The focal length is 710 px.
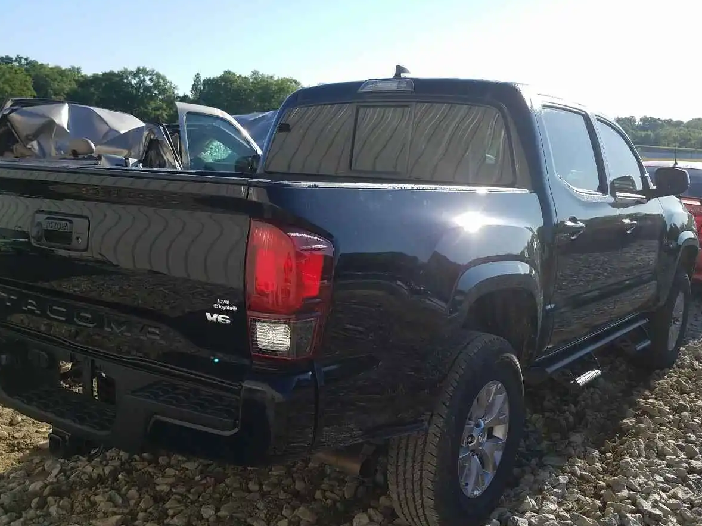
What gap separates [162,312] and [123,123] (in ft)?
24.9

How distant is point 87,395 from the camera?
2.56 metres

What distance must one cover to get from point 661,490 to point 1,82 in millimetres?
77822

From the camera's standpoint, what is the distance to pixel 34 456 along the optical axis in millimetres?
3646

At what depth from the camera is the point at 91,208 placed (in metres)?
2.53

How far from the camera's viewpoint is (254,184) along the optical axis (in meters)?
2.17

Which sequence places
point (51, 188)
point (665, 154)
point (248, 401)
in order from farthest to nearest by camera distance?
point (665, 154)
point (51, 188)
point (248, 401)

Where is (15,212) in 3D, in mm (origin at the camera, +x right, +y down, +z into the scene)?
(-1324, -198, 2782)

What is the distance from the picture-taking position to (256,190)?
2.15 m

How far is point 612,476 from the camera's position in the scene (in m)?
3.74

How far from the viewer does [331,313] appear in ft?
7.29

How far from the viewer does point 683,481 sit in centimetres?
372

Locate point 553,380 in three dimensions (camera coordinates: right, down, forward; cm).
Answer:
(148, 86, 517)

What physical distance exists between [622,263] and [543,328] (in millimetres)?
1169

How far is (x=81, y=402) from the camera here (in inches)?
102

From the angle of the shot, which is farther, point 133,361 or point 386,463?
point 386,463

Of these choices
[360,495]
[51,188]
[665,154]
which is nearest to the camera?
[51,188]

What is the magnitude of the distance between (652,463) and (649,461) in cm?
3

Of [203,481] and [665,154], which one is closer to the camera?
[203,481]

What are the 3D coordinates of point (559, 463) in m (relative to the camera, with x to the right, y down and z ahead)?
(1.13, 1.09, 3.81)

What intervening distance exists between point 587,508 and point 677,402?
6.38ft

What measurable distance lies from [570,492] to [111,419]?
226cm

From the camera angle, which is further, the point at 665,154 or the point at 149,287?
the point at 665,154
